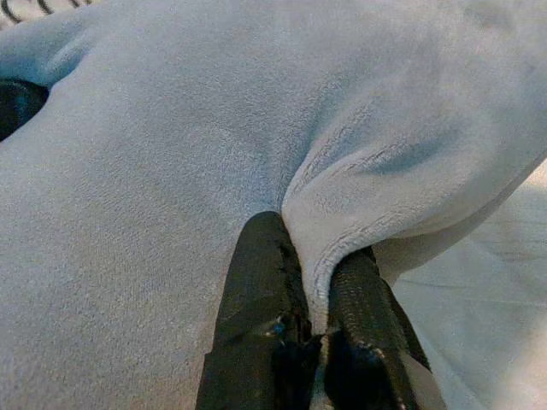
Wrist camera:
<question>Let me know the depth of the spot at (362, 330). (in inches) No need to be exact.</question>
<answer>2 in</answer>
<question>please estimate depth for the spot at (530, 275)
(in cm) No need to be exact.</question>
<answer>27 cm</answer>
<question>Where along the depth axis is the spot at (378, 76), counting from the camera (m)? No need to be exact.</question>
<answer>0.10 m</answer>
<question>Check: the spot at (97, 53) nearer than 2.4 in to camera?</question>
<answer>no</answer>
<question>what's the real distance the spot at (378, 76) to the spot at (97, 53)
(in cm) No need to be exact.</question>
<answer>10 cm</answer>
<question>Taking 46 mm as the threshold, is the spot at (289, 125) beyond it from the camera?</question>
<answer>yes</answer>
